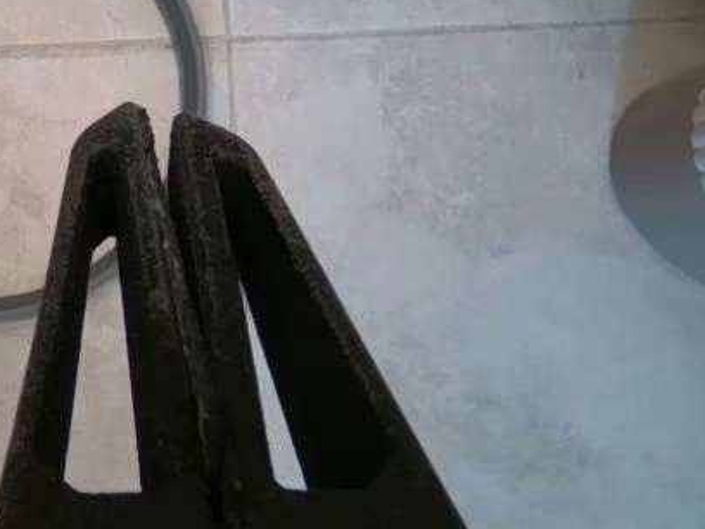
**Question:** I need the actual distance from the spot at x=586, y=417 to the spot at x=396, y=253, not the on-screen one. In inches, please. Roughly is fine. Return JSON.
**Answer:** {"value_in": 5}

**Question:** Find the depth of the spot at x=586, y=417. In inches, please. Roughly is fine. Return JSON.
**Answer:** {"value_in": 26}

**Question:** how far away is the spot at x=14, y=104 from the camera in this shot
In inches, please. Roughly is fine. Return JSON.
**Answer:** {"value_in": 23}

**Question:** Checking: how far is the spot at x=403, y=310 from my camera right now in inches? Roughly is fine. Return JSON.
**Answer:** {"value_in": 25}

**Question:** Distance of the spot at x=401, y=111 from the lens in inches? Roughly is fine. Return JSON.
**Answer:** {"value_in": 25}

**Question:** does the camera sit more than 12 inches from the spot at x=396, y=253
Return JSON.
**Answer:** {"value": true}

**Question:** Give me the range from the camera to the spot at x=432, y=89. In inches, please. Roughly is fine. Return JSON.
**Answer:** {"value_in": 25}

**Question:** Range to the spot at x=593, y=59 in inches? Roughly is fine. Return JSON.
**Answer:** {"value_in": 26}

